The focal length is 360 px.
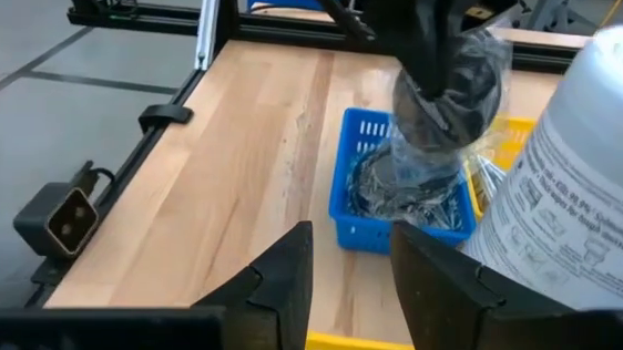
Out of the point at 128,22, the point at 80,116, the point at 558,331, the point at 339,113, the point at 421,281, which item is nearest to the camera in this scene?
the point at 558,331

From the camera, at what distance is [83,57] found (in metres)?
2.28

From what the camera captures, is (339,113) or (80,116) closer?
(339,113)

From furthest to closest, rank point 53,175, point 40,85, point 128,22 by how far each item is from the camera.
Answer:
1. point 40,85
2. point 53,175
3. point 128,22

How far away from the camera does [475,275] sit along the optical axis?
6.9cm

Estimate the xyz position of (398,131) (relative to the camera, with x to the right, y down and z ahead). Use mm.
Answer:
(70, -35, 286)

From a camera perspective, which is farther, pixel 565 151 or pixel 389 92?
pixel 389 92

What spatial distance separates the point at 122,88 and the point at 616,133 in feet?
7.54

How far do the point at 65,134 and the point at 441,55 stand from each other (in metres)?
1.97

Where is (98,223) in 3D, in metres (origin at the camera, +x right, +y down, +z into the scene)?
(-0.190, 0.043, 0.320)

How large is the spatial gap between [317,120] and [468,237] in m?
0.25

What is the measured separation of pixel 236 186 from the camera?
0.37m

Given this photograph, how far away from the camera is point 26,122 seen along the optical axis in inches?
70.26

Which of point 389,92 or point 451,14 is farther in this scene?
point 389,92

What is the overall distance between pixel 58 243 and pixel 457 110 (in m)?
0.31

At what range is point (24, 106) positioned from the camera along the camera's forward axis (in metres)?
1.88

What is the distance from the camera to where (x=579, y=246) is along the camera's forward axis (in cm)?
14.5

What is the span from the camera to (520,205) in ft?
0.56

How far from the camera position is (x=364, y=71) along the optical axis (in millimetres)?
555

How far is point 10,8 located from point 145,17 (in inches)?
121.12

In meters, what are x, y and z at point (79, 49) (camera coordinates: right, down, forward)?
(-1.526, -0.827, 2.343)

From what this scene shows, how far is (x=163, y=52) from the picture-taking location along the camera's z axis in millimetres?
2352

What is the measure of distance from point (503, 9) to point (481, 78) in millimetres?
86
